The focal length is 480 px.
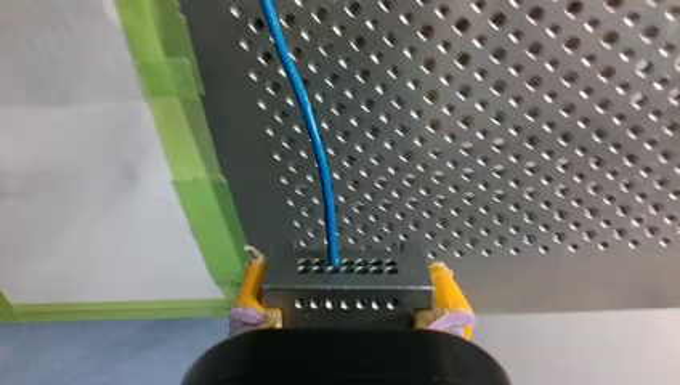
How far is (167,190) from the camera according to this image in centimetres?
37.5

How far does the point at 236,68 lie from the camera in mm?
311

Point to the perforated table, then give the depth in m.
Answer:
(520,121), 0.302 m

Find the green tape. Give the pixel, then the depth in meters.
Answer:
(186, 161), 0.357 meters

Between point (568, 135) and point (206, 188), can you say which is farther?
point (206, 188)

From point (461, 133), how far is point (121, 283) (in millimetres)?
336

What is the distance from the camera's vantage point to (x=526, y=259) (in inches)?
14.20

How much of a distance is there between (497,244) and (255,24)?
0.227 meters

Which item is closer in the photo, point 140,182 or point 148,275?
point 140,182

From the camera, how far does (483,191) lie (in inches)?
13.15

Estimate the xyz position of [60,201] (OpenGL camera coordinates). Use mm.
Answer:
(-238, 4, -409)

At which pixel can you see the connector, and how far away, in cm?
[345, 270], 11.8 cm

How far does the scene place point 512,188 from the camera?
1.080 ft

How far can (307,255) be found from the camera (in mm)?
123

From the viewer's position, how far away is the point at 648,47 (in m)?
0.268

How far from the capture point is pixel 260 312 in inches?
4.38

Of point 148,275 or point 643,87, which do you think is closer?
point 643,87

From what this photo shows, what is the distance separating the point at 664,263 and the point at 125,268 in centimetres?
43.5

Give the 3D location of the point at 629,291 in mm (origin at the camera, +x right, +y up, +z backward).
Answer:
(215, -64, -363)
